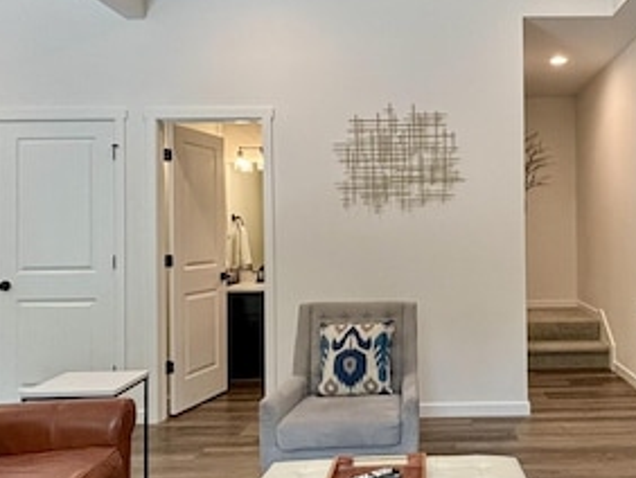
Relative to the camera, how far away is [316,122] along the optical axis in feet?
16.0

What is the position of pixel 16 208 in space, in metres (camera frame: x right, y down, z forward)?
(-1.95, -0.19, 5.16)

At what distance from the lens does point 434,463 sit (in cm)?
229

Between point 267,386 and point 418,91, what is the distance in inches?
89.0

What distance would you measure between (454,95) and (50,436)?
3.17 metres

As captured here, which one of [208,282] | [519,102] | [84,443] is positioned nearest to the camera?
[84,443]

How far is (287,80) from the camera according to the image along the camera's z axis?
4.91 m

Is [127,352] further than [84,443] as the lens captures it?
Yes

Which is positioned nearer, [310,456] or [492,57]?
[310,456]

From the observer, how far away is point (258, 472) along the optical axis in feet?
12.2

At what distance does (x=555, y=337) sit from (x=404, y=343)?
3.08 m

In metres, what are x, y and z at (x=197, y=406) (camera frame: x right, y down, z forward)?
(-0.84, 1.24, 5.32)

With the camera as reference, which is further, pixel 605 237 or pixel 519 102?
pixel 605 237

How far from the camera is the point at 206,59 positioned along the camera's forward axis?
5.02 m

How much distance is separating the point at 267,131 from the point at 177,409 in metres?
2.03

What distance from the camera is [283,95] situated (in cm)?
491

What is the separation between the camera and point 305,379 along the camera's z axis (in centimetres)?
370

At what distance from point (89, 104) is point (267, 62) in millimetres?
1222

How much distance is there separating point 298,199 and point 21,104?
6.35 ft

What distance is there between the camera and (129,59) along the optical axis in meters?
5.09

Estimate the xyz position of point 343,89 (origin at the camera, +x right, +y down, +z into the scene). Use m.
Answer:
(0.21, -1.01, 4.84)

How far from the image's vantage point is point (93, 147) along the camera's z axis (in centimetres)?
509

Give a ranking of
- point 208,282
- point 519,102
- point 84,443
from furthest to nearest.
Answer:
1. point 208,282
2. point 519,102
3. point 84,443
